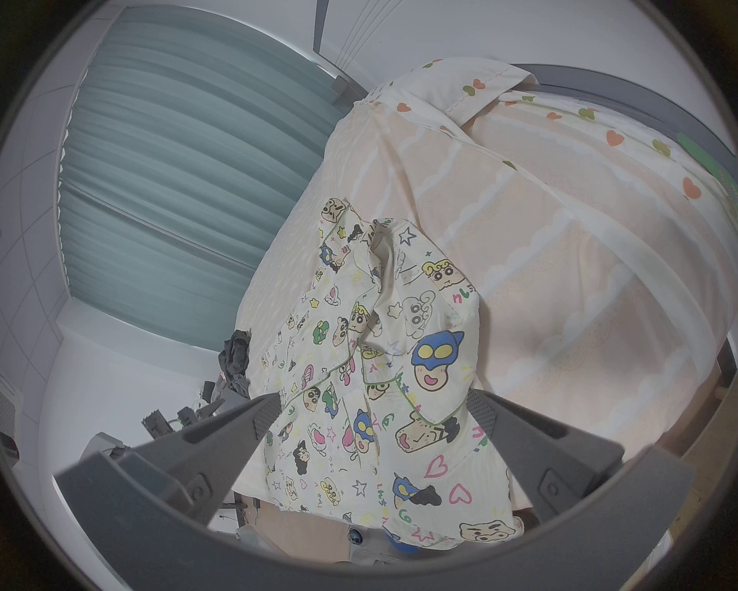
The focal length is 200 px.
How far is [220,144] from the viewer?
993mm

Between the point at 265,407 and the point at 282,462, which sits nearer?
the point at 265,407

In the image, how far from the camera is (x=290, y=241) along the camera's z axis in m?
0.85

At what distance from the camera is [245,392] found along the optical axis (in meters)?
0.62

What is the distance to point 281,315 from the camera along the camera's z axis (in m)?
0.59

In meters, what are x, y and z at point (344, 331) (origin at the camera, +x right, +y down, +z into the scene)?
(-0.038, 0.058, 0.312)

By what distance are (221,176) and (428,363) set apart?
1788 millimetres

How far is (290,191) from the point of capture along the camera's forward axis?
140.6 cm

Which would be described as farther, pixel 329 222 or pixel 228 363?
pixel 228 363

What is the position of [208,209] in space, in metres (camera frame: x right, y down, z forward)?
(-1.291, -0.691, 1.259)

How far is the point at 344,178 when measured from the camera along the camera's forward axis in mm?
375

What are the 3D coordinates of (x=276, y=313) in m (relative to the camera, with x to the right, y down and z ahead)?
(-0.319, 0.063, 0.650)

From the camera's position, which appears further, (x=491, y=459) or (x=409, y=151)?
(x=409, y=151)

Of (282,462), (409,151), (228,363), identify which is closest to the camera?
(409,151)

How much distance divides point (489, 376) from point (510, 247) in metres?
0.12

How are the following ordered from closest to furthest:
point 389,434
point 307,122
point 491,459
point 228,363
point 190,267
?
point 491,459 < point 389,434 < point 228,363 < point 307,122 < point 190,267

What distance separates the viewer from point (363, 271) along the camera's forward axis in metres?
0.31

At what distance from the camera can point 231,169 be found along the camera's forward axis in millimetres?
1139

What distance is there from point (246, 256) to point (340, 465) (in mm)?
1892

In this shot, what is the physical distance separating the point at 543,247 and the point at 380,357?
20.1 cm

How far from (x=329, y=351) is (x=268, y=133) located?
157.6 cm

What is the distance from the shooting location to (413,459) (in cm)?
14.1

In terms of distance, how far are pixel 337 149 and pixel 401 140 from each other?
0.30 metres
